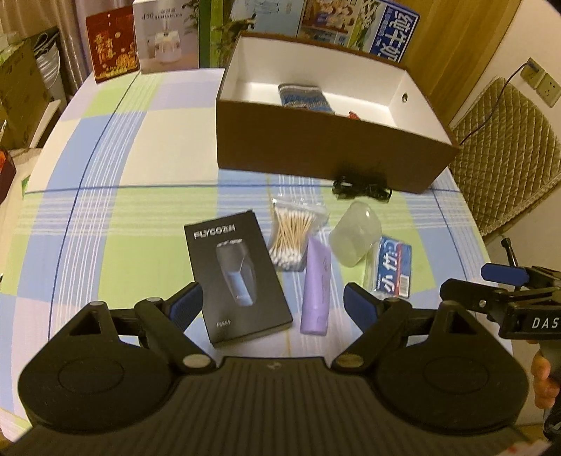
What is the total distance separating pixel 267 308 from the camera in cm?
23.2

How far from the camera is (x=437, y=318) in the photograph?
7.4 centimetres

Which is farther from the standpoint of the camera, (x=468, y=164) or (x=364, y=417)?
(x=468, y=164)

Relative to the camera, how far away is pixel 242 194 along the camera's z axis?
1.146ft

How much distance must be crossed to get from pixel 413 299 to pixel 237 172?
30.3 centimetres

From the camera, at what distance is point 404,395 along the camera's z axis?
43mm

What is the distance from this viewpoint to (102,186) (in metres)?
0.321

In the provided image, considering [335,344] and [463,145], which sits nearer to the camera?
[335,344]

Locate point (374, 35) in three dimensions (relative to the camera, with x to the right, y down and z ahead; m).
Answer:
(0.239, -0.442, 0.465)

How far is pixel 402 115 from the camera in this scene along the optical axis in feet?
1.497

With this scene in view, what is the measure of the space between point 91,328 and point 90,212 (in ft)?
0.976

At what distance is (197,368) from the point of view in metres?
0.057

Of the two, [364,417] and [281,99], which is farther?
[281,99]

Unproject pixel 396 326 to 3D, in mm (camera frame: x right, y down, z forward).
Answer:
(42, 35, 76)

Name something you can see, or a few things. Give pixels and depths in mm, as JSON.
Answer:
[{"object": "desk", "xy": [140, 210], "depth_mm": 314}]

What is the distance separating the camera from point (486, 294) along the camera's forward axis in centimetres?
12.5

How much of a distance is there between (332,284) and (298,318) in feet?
0.196

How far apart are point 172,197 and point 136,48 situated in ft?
1.284
